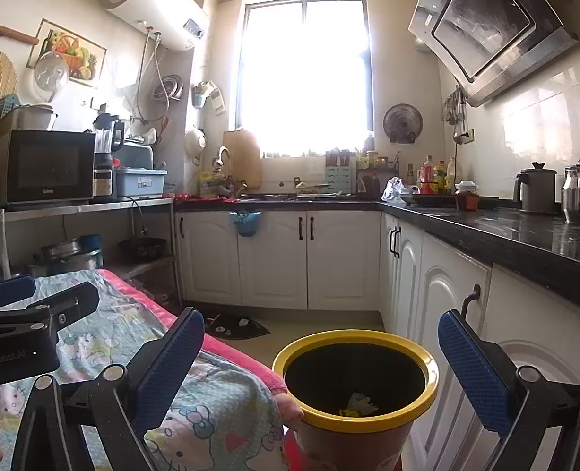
I need to know if point 217,406 is closer than 0.1 m to the camera. True or false?
False
I need to know if point 314,252 is closer than 0.9 m to the camera. True or false?
False
I need to know if point 172,261 is closer than 3 m to the camera. True or false?
True
